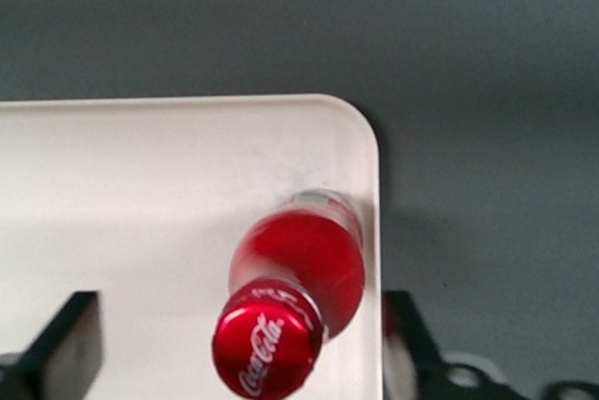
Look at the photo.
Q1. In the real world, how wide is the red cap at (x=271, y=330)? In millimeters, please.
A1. Something like 27 millimeters.

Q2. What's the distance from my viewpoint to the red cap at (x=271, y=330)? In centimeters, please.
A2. 14.9 centimeters from the camera.

